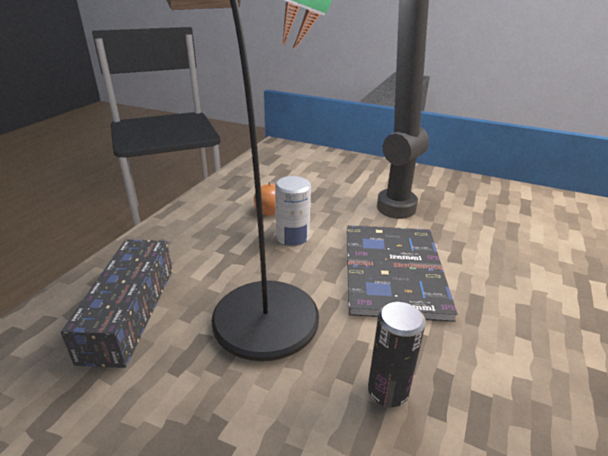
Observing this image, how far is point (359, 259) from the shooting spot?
2.533ft

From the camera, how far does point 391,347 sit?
0.48 meters

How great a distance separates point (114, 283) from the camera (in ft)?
2.06

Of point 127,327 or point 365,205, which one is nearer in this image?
point 127,327

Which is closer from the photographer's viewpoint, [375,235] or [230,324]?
[230,324]

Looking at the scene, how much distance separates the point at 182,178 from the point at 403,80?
1.98 meters

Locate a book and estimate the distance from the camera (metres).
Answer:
[396, 272], 0.742 metres

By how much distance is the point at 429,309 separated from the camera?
665 millimetres

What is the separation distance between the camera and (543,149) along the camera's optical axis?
1.03 m

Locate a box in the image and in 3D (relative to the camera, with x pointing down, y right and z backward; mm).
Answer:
[118, 305], at (107, -254, -590)

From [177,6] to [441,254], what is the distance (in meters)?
0.60

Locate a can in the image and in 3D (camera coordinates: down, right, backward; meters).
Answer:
[395,353], at (0.141, 0.103, -0.482)

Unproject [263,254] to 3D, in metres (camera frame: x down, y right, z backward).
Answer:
(0.036, -0.056, -0.590)

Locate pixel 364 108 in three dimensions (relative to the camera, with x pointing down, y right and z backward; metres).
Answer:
(-0.323, 0.163, -1.160)

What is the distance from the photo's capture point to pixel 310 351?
61.2 cm

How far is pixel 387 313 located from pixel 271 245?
38.5 centimetres

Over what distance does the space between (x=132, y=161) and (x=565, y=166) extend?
2455 mm

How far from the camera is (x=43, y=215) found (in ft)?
7.15

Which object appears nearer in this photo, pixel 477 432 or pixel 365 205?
pixel 477 432

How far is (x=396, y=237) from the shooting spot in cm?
83.4
